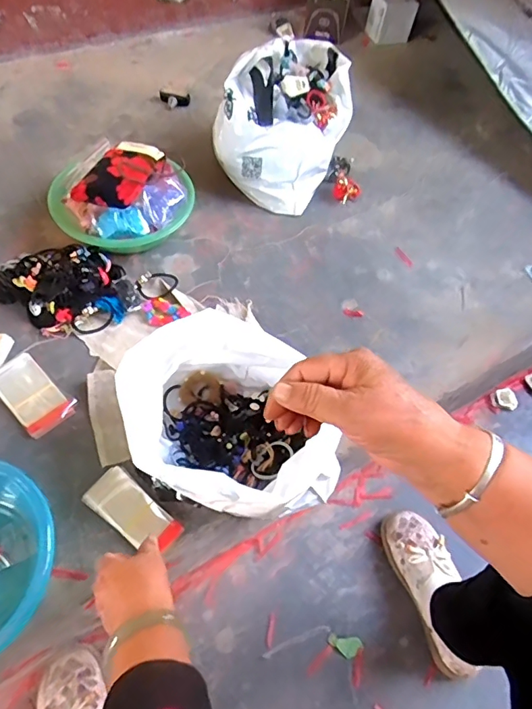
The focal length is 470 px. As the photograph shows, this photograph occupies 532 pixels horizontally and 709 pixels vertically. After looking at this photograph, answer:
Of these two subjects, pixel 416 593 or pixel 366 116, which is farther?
pixel 366 116

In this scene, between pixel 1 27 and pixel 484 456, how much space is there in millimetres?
1377

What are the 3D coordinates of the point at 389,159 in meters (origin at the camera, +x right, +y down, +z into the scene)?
(0.280, -0.443, 1.067)

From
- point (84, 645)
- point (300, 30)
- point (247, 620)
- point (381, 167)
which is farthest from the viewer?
point (300, 30)

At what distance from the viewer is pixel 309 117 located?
3.007 ft

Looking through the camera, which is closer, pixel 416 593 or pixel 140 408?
pixel 140 408

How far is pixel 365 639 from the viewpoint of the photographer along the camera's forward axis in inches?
28.41

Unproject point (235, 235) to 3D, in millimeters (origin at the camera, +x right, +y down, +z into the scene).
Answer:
(-57, -225, 892)

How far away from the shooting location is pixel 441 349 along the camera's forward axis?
796mm

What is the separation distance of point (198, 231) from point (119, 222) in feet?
0.533

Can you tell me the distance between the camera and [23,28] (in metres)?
1.122

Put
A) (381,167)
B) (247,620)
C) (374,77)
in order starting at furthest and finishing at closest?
(374,77), (381,167), (247,620)

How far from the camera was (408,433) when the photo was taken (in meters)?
0.288

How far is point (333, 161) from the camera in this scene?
1.016 metres

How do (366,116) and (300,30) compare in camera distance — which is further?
(300,30)

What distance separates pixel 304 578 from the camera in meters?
0.757

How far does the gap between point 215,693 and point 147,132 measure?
1052 millimetres

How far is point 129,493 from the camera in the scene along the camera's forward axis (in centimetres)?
62.8

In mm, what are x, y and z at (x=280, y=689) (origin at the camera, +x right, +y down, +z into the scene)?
(21, 482, 676)

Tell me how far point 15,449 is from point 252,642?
44.3 centimetres

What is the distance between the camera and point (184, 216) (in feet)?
2.750

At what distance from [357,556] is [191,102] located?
3.454 ft

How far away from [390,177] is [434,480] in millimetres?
883
